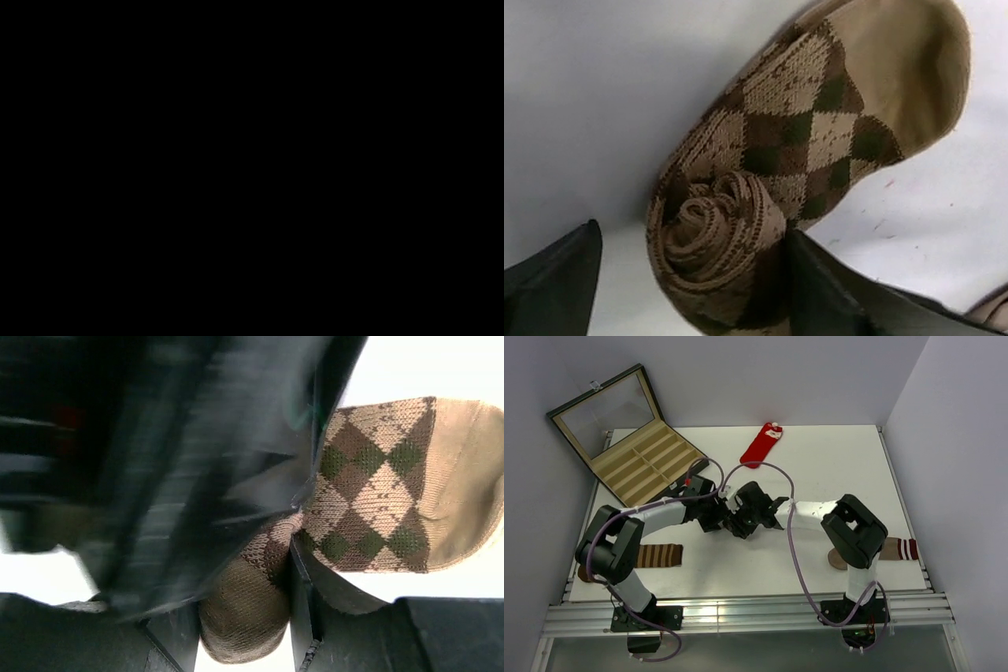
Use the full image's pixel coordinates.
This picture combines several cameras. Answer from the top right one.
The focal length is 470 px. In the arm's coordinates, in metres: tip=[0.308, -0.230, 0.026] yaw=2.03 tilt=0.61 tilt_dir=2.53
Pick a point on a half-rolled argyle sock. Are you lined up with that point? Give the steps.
Half-rolled argyle sock: pixel (808, 118)
Spot straight below the gripper: (691, 236)
Offset right in the picture ≈ 0.045 m
Offset up in the picture ≈ 0.029 m
Picture right, in the arm's axes = (cos(yaw), sin(yaw)) = (cos(2.03), sin(2.03)) = (-0.443, 0.896)
Picture up, in the arm's axes = (-sin(yaw), cos(yaw)) = (-0.896, -0.443)
Move = offset right * picture right + offset up * picture up = 0.045 * (-0.443, 0.896) + 0.029 * (-0.896, -0.443) = (-0.046, 0.027) m
Goal = tip + move = (0.308, -0.230) + (-0.046, 0.027) = (0.262, -0.203) m
Distance to move = sqrt((-0.046)^2 + 0.027^2) = 0.053 m
Lined up (within 0.02 m)? 0.053 >= 0.02, so no
